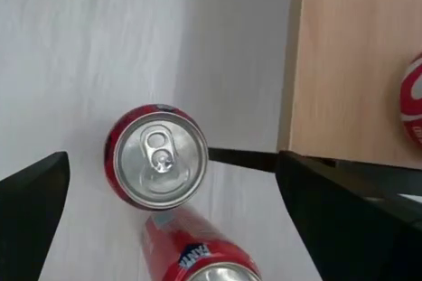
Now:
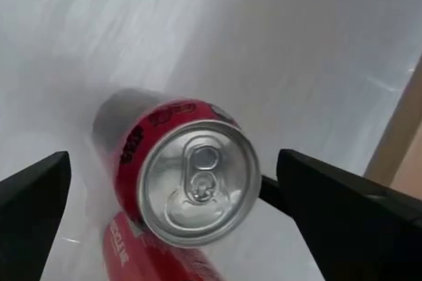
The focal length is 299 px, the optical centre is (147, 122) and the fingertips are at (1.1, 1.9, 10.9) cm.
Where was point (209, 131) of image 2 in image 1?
[157, 121]
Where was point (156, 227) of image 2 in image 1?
[140, 199]
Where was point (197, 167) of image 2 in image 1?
[153, 148]
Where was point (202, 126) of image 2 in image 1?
[149, 119]
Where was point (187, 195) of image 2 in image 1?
[153, 170]
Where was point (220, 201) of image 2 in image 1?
[181, 168]
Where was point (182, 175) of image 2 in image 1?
[144, 157]
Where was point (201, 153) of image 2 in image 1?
[154, 137]
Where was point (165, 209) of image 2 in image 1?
[141, 184]
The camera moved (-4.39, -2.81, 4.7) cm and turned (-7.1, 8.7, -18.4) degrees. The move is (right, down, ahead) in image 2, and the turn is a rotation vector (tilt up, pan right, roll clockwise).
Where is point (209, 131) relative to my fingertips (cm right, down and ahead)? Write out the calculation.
Same point in image 1: (157, 121)
Lens distortion: small
Without the rotation = (157, 121) rotated by (7.1, -8.7, 18.4) degrees = (118, 80)
Shift in x = 118 - 209 = -91 px
Pixels from centre = 118 - 147 = -29 px
Depth = (focal length × move right - pixels from centre × move ahead) / shift = (299 × (-4.39) - (-29) × 4.7) / (-91) = (-1312.61 - (-136.3)) / (-91) = -1176.31 / (-91) = 12.9 cm
Right of the camera = (x - centre x) × depth / focal length = (209 - 147) × 12.9 / 299 = 2.7 cm
Down from the camera = (y - centre y) × depth / focal length = (131 - 122) × 12.9 / 299 = 0.4 cm
Offset = (right, down, depth) - fingertips = (2.7, 0.4, 12.9) - (1.1, 1.9, 10.9) = (1.6, -1.5, 2.0) cm
Would the fingertips close on that exact spot? no
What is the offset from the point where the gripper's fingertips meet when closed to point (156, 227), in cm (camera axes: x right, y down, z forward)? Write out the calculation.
Same point in image 1: (140, 199)
Lens distortion: small
Without the rotation = (140, 199) rotated by (7.1, -8.7, 18.4) degrees = (77, 149)
Shift in x = 77 - 156 = -79 px
Pixels from centre = 77 - 147 = -70 px
Depth = (focal length × move right - pixels from centre × move ahead) / shift = (299 × (-4.39) - (-70) × 4.7) / (-79) = (-1312.61 - (-329)) / (-79) = -983.61 / (-79) = 12.5 cm
Right of the camera = (x - centre x) × depth / focal length = (156 - 147) × 12.5 / 299 = 0.4 cm
Down from the camera = (y - centre y) × depth / focal length = (227 - 122) × 12.5 / 299 = 4.4 cm
Offset = (right, down, depth) - fingertips = (0.4, 4.4, 12.5) - (1.1, 1.9, 10.9) = (-0.7, 2.5, 1.6) cm
Would the fingertips close on that exact spot? no
